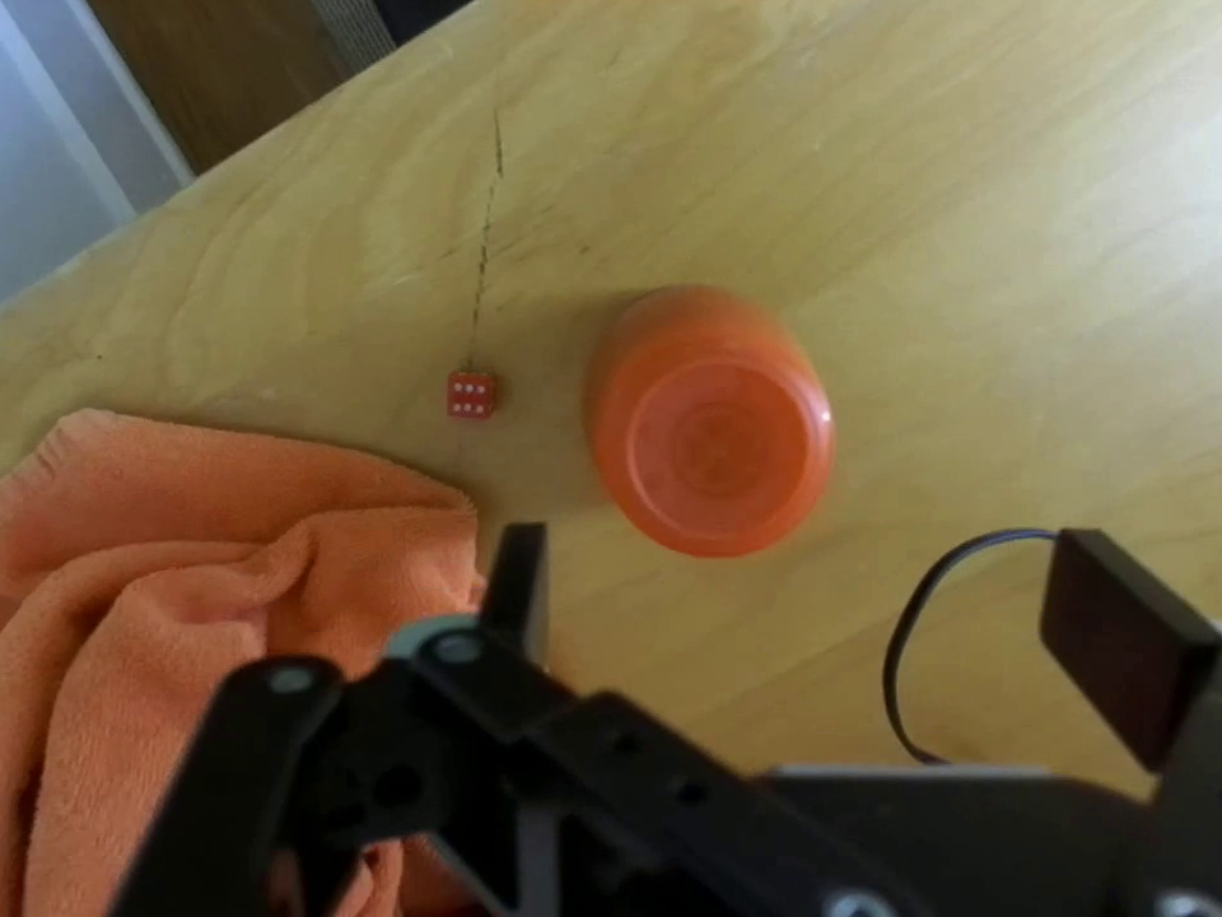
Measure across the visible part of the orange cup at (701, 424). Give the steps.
Physical span ≈ 6.3 cm
Endpoints: (611, 493), (801, 350)
Span in the image = √((801 − 611)² + (493 − 350)²) = 238 px
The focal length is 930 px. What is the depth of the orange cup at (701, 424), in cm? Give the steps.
Distance = focal length × physical span ÷ span in the image = 930 × 6.3 ÷ 238 = 24.6 cm
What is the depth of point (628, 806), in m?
0.082
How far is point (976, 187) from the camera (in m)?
0.322
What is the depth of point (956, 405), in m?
0.338
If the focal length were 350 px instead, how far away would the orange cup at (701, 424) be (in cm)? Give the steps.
Distance = focal length × physical span ÷ span in the image = 350 × 6.3 ÷ 238 = 9.3 cm
